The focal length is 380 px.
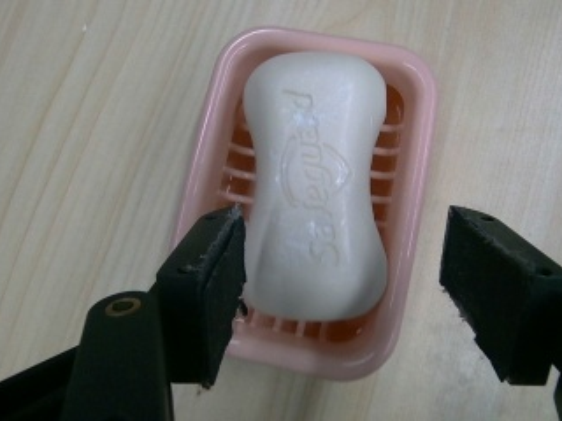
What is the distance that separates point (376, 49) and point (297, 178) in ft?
0.205

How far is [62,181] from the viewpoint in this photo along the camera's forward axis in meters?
0.188

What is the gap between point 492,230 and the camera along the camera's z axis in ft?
0.268

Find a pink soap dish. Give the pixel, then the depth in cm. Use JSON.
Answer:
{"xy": [413, 113], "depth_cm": 13.6}

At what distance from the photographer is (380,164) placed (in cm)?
14.0

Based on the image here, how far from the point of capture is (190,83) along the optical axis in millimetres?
184

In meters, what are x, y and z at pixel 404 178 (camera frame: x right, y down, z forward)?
(0.044, -0.012, 0.133)

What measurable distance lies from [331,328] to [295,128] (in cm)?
7.3

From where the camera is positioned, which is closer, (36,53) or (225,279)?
(225,279)

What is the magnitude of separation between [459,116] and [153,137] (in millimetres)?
141

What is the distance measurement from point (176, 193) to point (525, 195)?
154 millimetres

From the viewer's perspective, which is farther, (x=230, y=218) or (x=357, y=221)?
(x=357, y=221)

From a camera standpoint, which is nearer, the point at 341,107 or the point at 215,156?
the point at 341,107

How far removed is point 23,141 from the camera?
19.4cm

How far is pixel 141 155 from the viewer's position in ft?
0.602

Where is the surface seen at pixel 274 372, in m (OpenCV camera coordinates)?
(-0.002, 0.069, 0.161)

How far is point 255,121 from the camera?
0.130 m

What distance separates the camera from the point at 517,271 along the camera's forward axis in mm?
68
